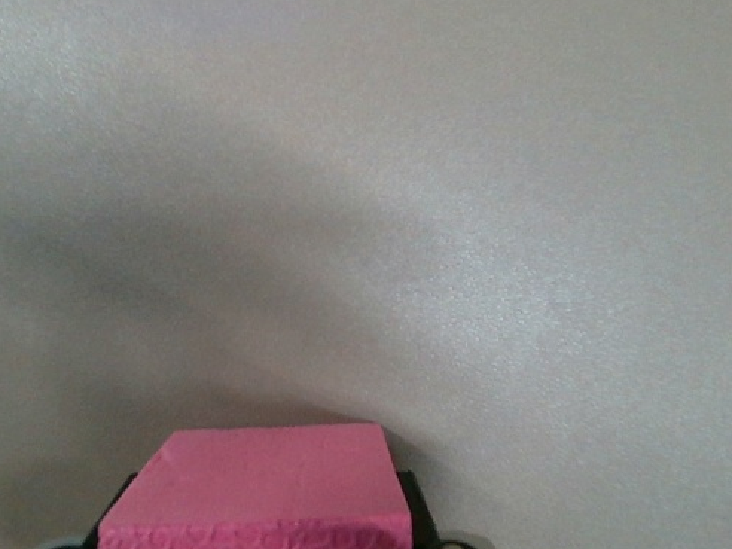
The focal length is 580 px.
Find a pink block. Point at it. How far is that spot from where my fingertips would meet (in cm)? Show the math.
Where the fingertips would meet: pixel (272, 493), depth ≈ 16.4 cm
Pink block: pixel (258, 533), depth ≈ 11.0 cm
Forward = object depth − fingertip depth = 11.0 − 16.4 = -5.4 cm
Right of the fingertips ≈ 0.1 cm
Down from the fingertips ≈ -1.2 cm
Distance = √(forward² + right² + down²) = √((-5.4)² + 0.1² + (-1.2)²) = 5.5 cm
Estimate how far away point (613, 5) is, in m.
0.159
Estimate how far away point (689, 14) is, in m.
0.159
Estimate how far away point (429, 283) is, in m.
0.164
